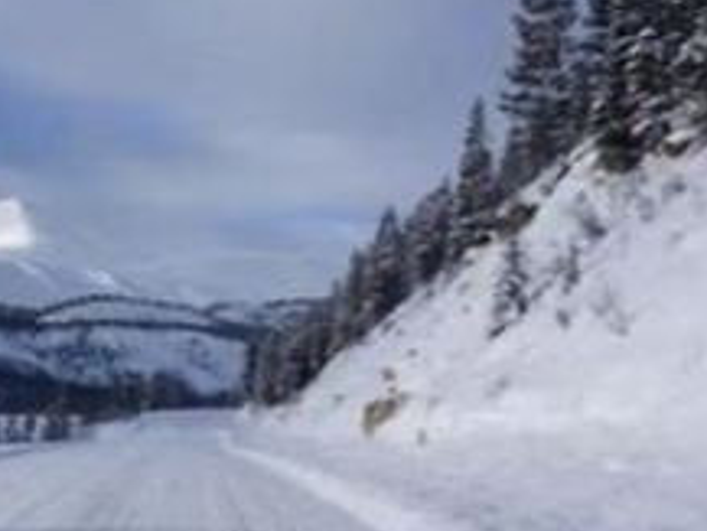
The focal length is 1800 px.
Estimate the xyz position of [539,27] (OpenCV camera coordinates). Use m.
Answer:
(7.43, -9.62, 74.59)

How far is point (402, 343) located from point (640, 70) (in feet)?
80.7

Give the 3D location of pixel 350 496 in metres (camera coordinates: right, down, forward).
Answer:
(-0.06, 3.81, 29.80)

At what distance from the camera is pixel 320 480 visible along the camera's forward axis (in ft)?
118

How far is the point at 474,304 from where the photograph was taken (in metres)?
60.9

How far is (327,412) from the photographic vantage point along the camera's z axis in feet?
252

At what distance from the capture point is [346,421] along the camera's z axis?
6541 centimetres

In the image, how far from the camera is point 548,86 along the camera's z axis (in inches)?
2955

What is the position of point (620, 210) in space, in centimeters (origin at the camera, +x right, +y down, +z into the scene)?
(663, -138, 4637)

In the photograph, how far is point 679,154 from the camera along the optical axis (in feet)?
149

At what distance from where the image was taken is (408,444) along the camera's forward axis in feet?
147

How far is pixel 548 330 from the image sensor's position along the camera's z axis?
137 ft

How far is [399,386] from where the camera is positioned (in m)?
56.1

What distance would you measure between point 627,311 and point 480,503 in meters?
12.2
